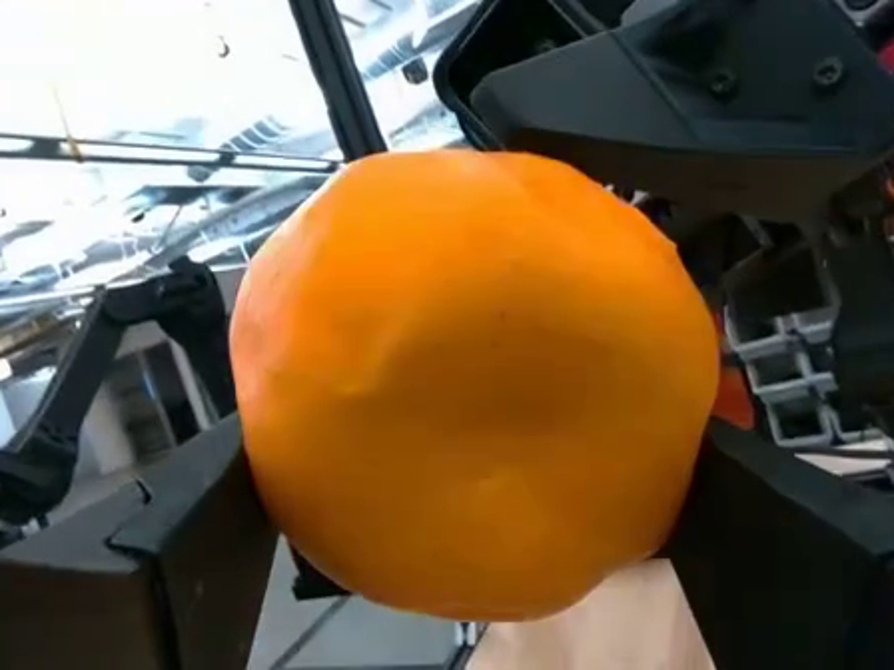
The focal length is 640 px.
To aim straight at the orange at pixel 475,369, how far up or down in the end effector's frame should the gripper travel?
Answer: Up by 2.5 centimeters
